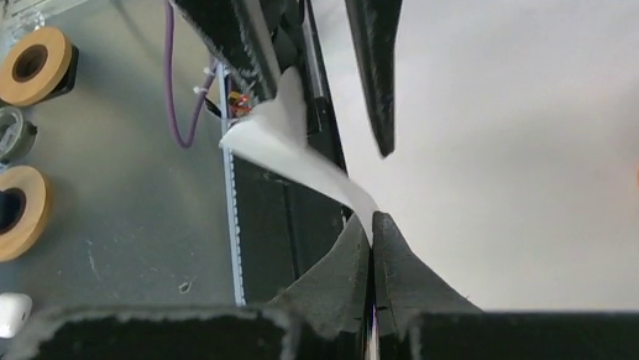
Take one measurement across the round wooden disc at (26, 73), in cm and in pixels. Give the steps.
True size ≈ 12.0 cm
Opposite edges: (2, 98), (65, 35)
Size in pixels = sqrt((65 - 2)^2 + (98 - 35)^2) = 89 px
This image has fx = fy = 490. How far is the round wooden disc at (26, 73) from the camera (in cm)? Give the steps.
Distance from the camera = focal length * true size / size in pixels = 490 * 12.0 / 89 = 66.1 cm
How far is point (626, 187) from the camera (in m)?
0.419
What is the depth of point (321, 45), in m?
0.571
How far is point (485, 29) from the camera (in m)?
0.516
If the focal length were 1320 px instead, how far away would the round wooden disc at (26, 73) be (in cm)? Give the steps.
Distance from the camera = focal length * true size / size in pixels = 1320 * 12.0 / 89 = 178.0 cm
